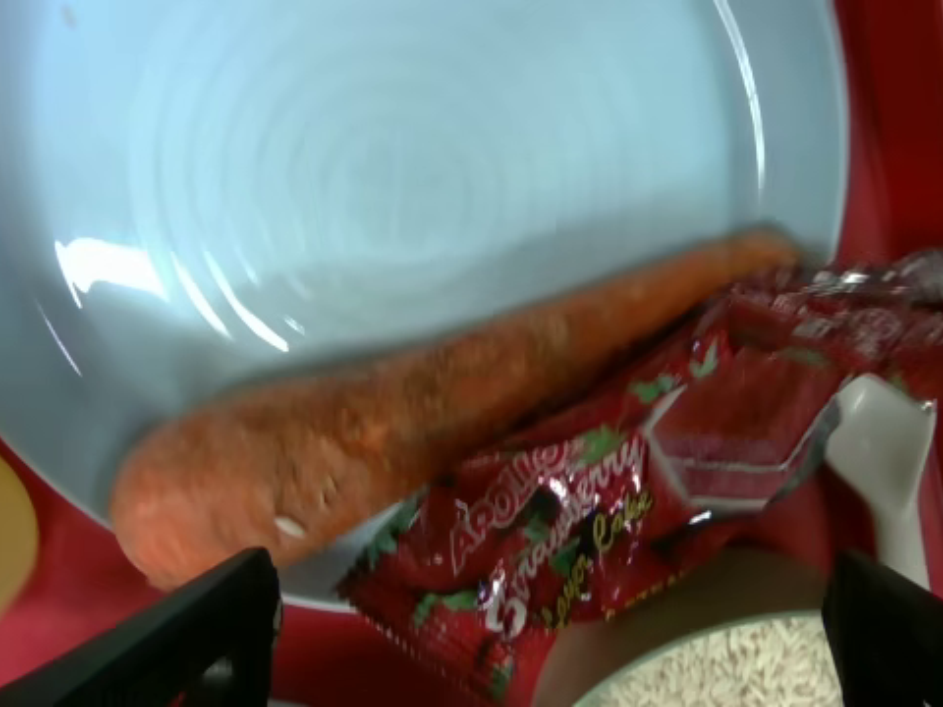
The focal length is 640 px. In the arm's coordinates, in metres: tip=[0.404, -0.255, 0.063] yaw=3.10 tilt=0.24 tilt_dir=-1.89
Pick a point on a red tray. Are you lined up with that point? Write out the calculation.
Red tray: pixel (920, 195)
Going straight down, the gripper lands at: (543, 500)
Offset right in the image ~ 0.089 m
Offset up in the image ~ 0.060 m
Image right, in the arm's axes = (cos(yaw), sin(yaw)) = (cos(3.10), sin(3.10)) = (-0.999, 0.042)
Image up, in the arm's axes = (-sin(yaw), cos(yaw)) = (-0.042, -0.999)
Move = offset right * image right + offset up * image up = 0.089 * (-0.999, 0.042) + 0.060 * (-0.042, -0.999) = (-0.091, -0.056) m
New position = tip + move = (0.404, -0.255) + (-0.091, -0.056) = (0.313, -0.311) m
Length of the move = sqrt((-0.091)**2 + (-0.056)**2) = 0.107 m
Lined up (within 0.02 m)? 0.107 >= 0.02, so no
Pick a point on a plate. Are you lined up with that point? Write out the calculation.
Plate: pixel (256, 185)
Going straight down, the gripper lands at: (543, 500)
Offset right in the image ~ -0.060 m
Offset up in the image ~ 0.059 m
Image right, in the arm's axes = (cos(yaw), sin(yaw)) = (cos(3.10), sin(3.10)) = (-0.999, 0.042)
Image up, in the arm's axes = (-sin(yaw), cos(yaw)) = (-0.042, -0.999)
Move = offset right * image right + offset up * image up = -0.060 * (-0.999, 0.042) + 0.059 * (-0.042, -0.999) = (0.057, -0.061) m
New position = tip + move = (0.404, -0.255) + (0.057, -0.061) = (0.461, -0.316) m
Length of the move = sqrt(0.057**2 + (-0.061)**2) = 0.083 m
Lined up (within 0.02 m)? 0.083 >= 0.02, so no
